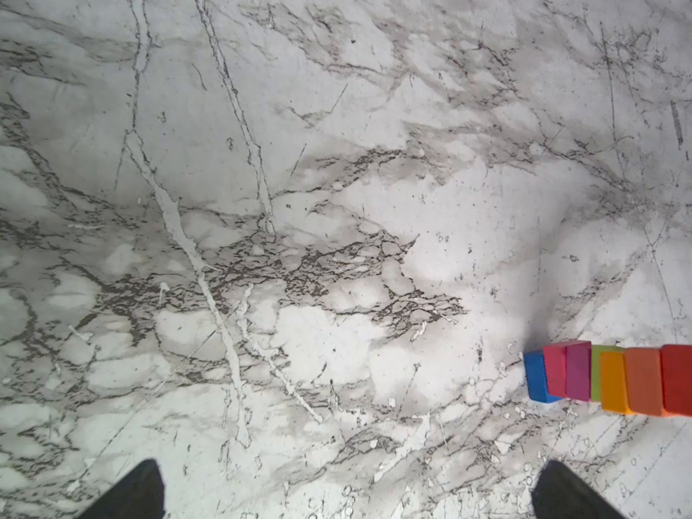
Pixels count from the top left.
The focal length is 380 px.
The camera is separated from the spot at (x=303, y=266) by 0.216 m.
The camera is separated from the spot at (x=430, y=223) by 0.252 m.
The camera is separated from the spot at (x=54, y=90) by 0.182 m.
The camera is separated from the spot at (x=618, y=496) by 0.283 m.
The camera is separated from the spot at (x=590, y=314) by 0.296 m.
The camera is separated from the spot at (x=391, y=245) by 0.239 m.
